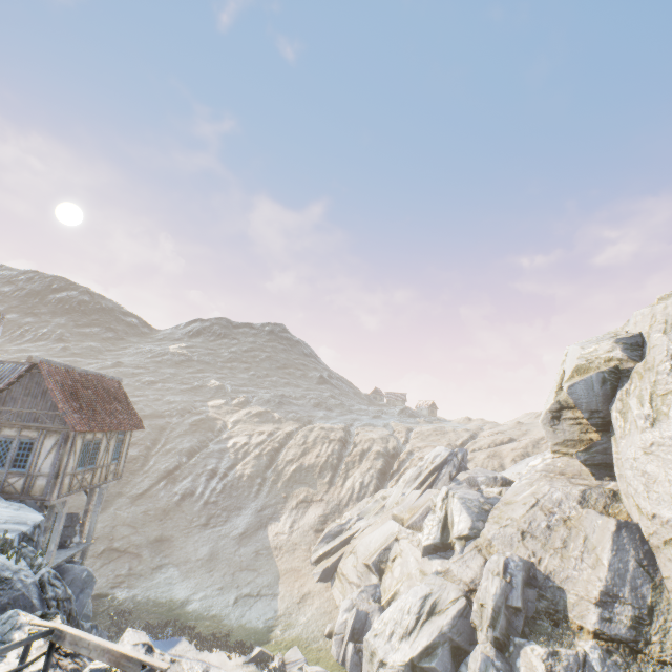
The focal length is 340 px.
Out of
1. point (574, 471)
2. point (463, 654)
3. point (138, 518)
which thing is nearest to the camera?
point (463, 654)

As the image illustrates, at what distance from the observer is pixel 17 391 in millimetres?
15414

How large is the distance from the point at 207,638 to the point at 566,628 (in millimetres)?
20396

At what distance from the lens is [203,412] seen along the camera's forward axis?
60156 millimetres

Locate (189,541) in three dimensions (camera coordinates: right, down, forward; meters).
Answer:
(-13.98, 19.59, 32.06)

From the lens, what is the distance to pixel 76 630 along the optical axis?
3818 millimetres

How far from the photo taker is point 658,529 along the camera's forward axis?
1480 cm

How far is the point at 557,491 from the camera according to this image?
67.5 feet

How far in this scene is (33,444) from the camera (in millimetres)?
15109

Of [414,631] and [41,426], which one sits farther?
[414,631]

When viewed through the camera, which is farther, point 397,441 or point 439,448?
point 397,441

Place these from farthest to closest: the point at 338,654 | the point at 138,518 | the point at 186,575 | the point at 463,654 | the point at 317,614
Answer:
the point at 138,518, the point at 186,575, the point at 317,614, the point at 338,654, the point at 463,654

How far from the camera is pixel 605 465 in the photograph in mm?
20109

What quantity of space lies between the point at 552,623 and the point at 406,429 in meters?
45.2

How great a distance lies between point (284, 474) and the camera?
43938mm

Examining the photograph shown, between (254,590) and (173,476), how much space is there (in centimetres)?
1918

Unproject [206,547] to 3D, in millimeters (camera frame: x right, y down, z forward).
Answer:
(-12175, 19865, 31547)

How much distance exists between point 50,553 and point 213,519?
72.8 ft

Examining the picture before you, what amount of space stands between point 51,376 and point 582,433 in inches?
1217

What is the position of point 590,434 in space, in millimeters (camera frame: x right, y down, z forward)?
(16696, 6437, 22031)

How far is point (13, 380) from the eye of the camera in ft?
50.0

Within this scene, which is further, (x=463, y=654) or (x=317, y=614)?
(x=317, y=614)

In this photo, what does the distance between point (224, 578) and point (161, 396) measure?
44.7m
